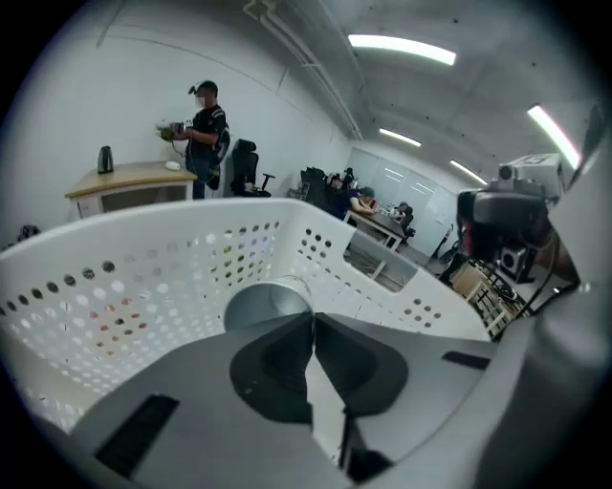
What's the z-distance of the point at <236, 137> from the camera?
Answer:
1.81 metres.
What's the z-distance of the point at <416, 171> from the camera?
Answer:
3.88 metres.
What's the z-distance of the point at <405, 183> from the camera?
Answer:
4.18 metres.
